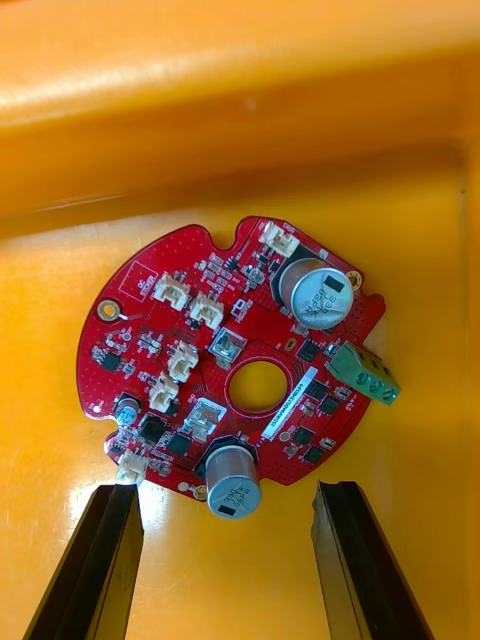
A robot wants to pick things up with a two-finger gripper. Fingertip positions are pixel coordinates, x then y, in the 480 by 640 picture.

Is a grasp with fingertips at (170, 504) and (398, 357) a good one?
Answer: Yes

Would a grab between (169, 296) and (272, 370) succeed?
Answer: No

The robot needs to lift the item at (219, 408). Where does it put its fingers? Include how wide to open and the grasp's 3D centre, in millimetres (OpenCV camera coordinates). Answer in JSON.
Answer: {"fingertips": [[96, 249], [335, 412]], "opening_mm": 88, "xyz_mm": [-3, 7, 118]}

